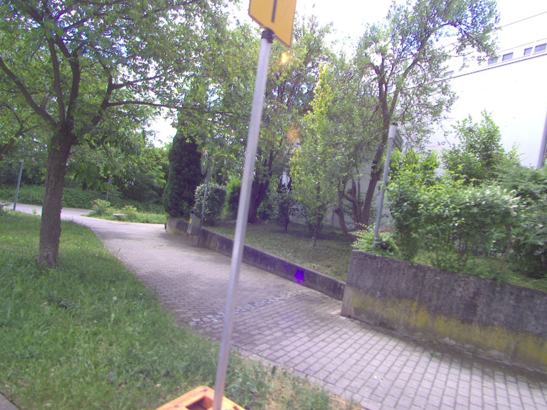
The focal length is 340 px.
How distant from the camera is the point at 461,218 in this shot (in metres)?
4.72

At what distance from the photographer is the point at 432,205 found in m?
4.61

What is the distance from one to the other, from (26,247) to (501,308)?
8.96 metres

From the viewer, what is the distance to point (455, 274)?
445cm

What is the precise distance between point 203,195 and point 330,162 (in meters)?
6.66

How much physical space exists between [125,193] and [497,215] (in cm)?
3083

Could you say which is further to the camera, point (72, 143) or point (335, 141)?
point (335, 141)

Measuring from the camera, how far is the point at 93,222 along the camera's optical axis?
16.5 metres

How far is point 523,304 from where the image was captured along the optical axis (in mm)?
4032

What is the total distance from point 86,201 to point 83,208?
0.81 metres

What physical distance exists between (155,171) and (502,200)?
3259 centimetres

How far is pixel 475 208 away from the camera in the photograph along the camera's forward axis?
4403mm

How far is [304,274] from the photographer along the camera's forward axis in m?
7.15

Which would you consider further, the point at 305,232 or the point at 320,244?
the point at 305,232

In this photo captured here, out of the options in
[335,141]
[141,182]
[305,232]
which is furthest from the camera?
[141,182]

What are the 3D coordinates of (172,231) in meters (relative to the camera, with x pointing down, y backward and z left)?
(1.16, -15.33, 4.54)

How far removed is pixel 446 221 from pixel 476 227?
1.38 feet

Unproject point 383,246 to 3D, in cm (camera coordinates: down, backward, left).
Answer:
(62, -522, -172)

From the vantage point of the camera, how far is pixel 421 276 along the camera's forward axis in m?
4.62

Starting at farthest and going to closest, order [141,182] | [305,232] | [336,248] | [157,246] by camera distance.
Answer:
[141,182] > [305,232] > [157,246] > [336,248]

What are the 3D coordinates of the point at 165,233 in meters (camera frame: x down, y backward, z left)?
(1.25, -15.09, 4.79)

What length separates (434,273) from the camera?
456cm

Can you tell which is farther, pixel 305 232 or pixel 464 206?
pixel 305 232
